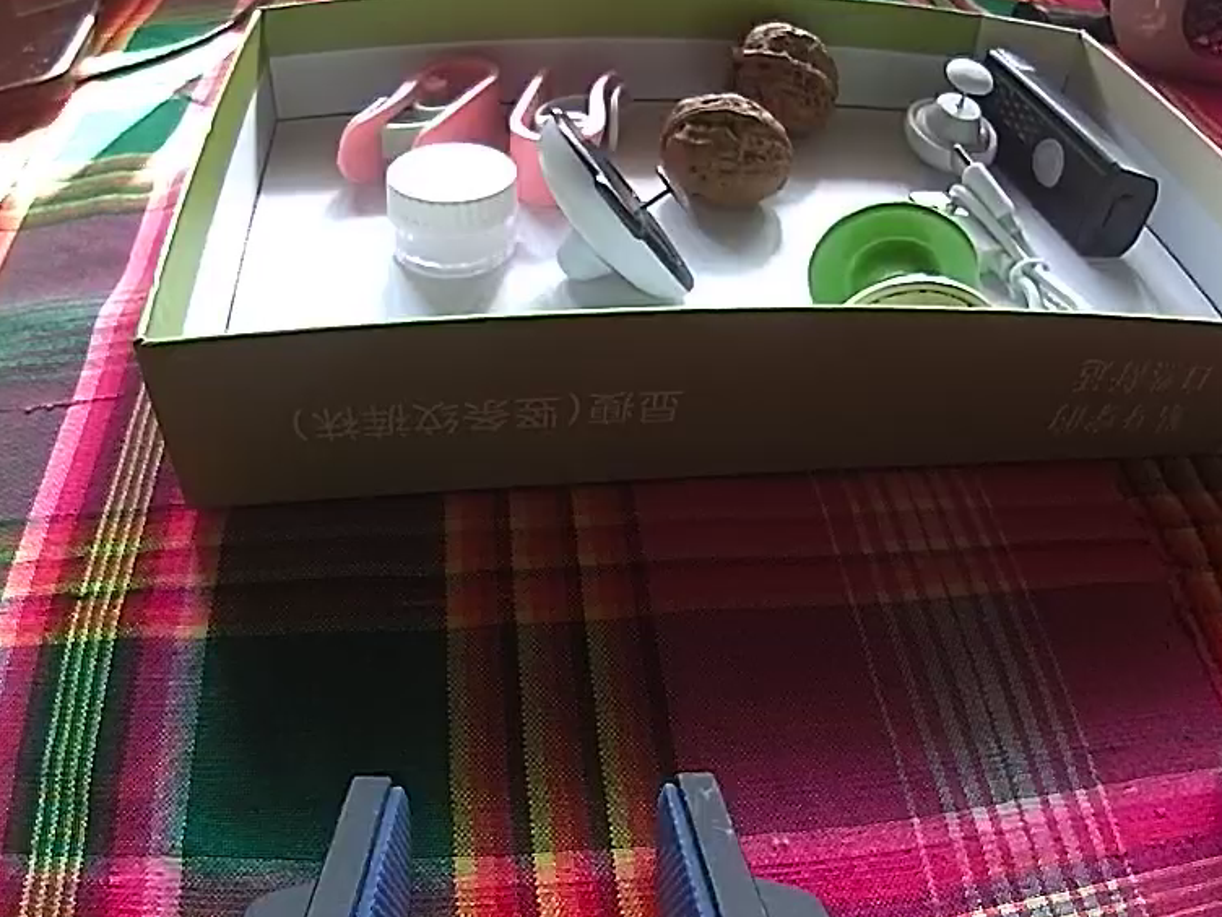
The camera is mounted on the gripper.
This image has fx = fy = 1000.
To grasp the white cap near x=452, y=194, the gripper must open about 2.5 centimeters.
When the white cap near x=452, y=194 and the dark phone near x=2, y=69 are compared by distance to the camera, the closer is the white cap.
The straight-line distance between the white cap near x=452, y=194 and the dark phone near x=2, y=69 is 20.1 centimeters.
